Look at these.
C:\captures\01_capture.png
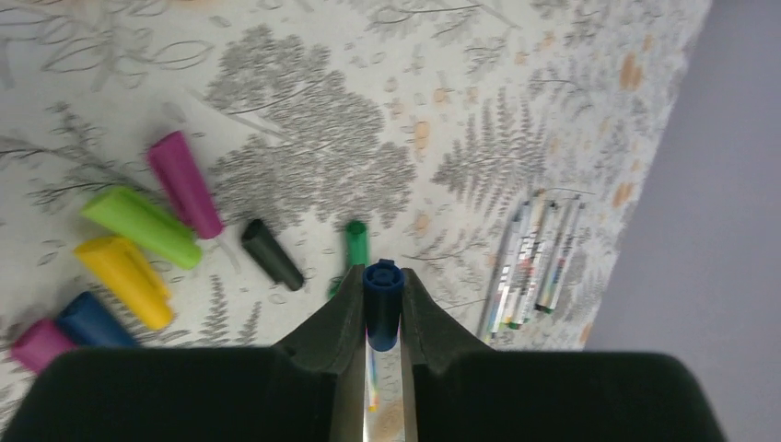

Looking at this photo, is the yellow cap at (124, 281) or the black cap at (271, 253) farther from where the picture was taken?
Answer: black cap
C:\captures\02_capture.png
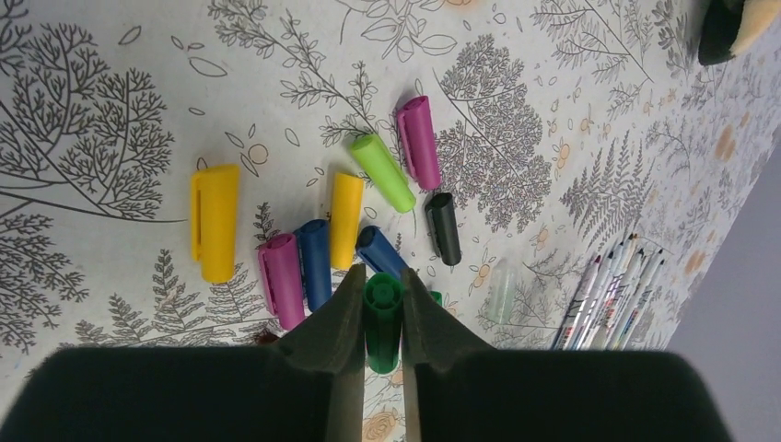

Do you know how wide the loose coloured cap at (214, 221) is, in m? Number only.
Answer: 0.015
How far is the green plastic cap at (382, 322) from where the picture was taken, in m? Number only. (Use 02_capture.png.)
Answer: 0.116
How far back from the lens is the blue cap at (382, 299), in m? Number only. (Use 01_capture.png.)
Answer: 0.121
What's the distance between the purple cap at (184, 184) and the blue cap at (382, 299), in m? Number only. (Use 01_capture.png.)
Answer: 0.083
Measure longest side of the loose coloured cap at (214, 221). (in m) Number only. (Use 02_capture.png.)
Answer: 0.041
